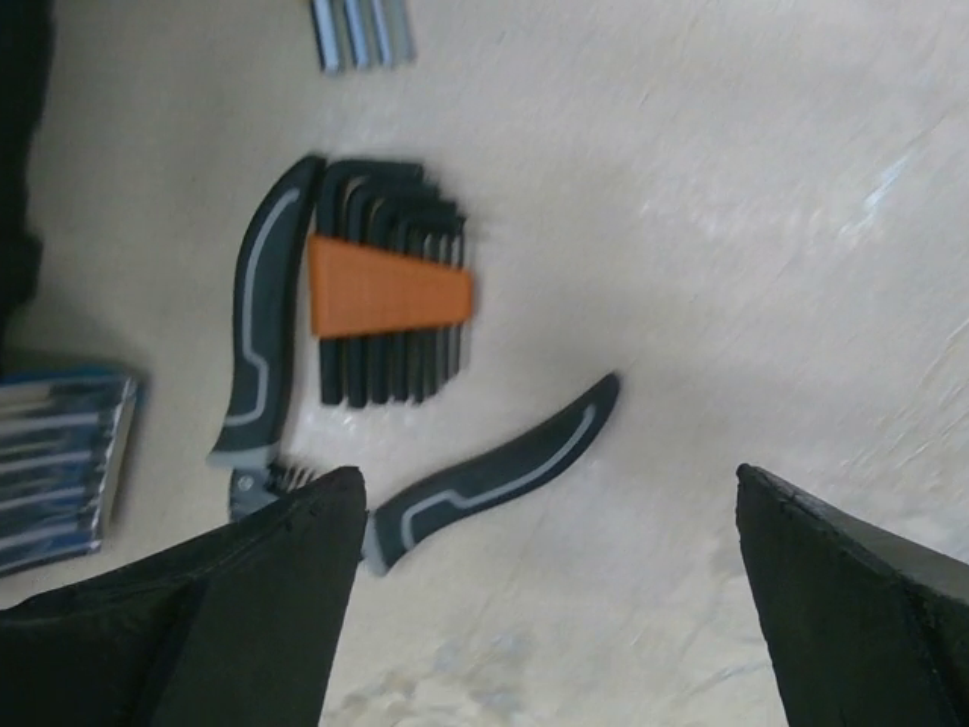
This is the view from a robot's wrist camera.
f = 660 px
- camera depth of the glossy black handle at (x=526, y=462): 21.2 centimeters
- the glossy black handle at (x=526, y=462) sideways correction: left 0.9 centimeters
